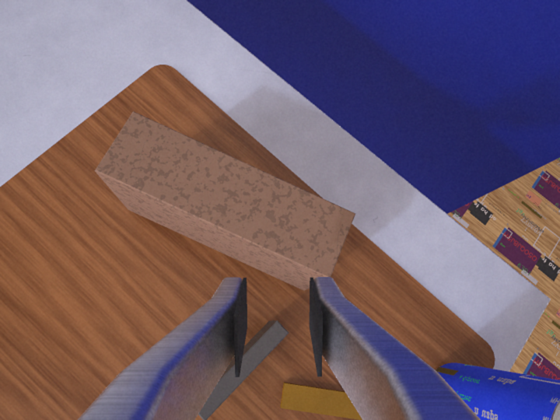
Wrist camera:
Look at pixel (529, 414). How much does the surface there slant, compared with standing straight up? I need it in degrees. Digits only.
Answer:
0
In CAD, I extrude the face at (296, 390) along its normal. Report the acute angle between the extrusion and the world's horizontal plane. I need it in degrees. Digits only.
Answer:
90
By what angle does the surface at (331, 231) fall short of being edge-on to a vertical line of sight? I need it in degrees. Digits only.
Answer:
90
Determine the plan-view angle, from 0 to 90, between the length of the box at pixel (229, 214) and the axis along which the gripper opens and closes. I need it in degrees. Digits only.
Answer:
24
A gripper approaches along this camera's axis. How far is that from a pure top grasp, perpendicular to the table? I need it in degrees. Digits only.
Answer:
18
